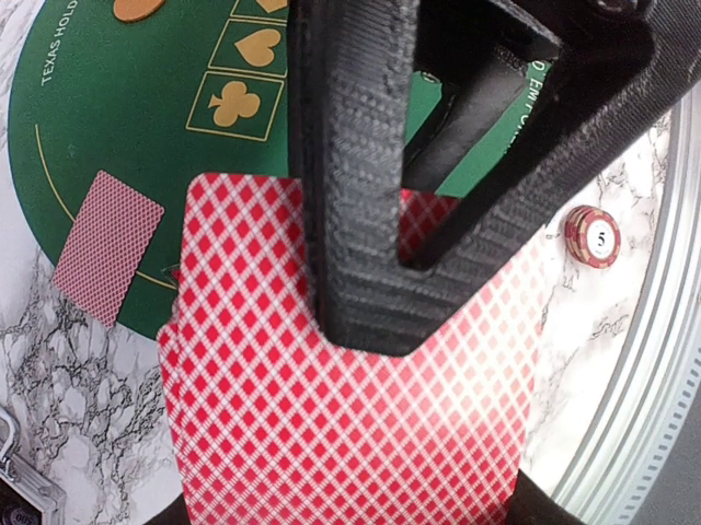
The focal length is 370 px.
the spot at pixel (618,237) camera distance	21.2 cm
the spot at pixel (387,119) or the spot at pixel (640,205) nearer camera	the spot at pixel (387,119)
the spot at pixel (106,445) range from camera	20.5 cm
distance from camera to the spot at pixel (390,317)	5.1 cm
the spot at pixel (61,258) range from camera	20.0 cm
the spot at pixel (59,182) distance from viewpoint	20.0 cm
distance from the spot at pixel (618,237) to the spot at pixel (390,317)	24.0 cm
